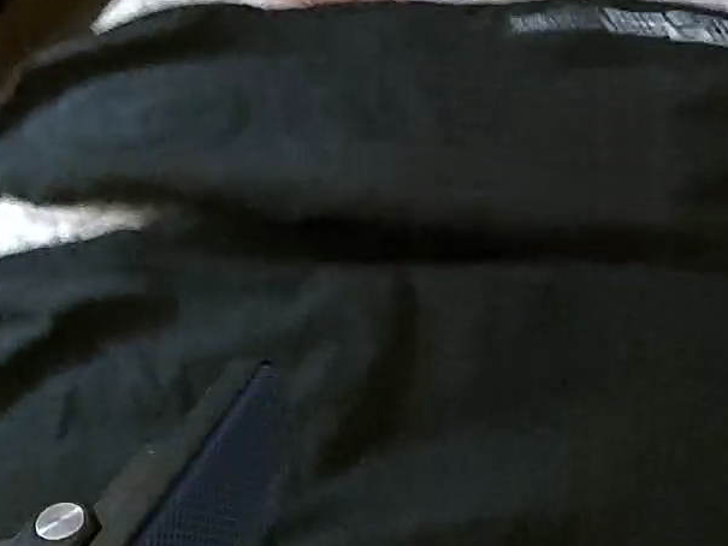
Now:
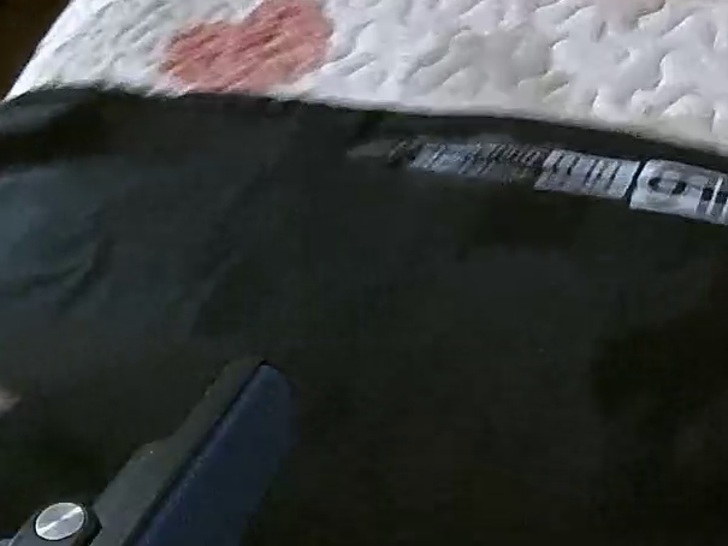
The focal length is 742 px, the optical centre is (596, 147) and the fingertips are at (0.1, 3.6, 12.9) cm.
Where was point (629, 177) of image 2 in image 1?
[661, 22]
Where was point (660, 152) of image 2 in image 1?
[676, 7]
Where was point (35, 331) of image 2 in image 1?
[170, 167]
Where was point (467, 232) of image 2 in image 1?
[556, 64]
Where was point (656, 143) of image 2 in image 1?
[673, 4]
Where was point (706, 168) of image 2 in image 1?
[709, 18]
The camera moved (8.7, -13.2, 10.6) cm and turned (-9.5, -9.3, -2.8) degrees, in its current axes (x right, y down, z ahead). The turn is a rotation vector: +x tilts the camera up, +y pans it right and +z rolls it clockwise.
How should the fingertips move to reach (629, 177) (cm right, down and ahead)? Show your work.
Same point in image 1: (661, 22)
Lens distortion: small
Corrected for the turn = (661, 22) rotated by (9.5, 9.3, 2.8) degrees = (801, -109)
Shift in y = -109 - 177 = -286 px
Pixels from centre = -109 - 147 = -256 px
Depth = (focal length * move down - pixels from centre * move ahead) / shift = (742 * (-13.2) - (-256) * 10.6) / (-286) = (-9794.4 - (-2713.6)) / (-286) = -7080.8 / (-286) = 24.8 cm
Right of the camera = (x - centre x) * depth / focal length = (629 - 596) * 24.8 / 742 = 1.1 cm
Down from the camera = (y - centre y) * depth / focal length = (177 - 147) * 24.8 / 742 = 1.0 cm
From the fingertips = (right, down, depth) - fingertips = (1.1, 1.0, 24.8) - (0.1, 3.6, 12.9) = (1.0, -2.6, 11.9) cm
Would closing now pinch that exact spot? no
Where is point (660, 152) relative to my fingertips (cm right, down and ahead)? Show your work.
Same point in image 1: (676, 7)
Lens distortion: small
Corrected for the turn = (676, 7) rotated by (9.5, 9.3, 2.8) degrees = (819, -125)
Shift in y = -125 - 152 = -277 px
Pixels from centre = -125 - 147 = -272 px
Depth = (focal length * move down - pixels from centre * move ahead) / shift = (742 * (-13.2) - (-272) * 10.6) / (-277) = (-9794.4 - (-2883.2)) / (-277) = -6911.2 / (-277) = 25.0 cm
Right of the camera = (x - centre x) * depth / focal length = (660 - 596) * 25.0 / 742 = 2.2 cm
Down from the camera = (y - centre y) * depth / focal length = (152 - 147) * 25.0 / 742 = 0.2 cm
From the fingertips = (right, down, depth) - fingertips = (2.2, 0.2, 25.0) - (0.1, 3.6, 12.9) = (2.1, -3.4, 12.1) cm
Would closing now pinch that exact spot? no
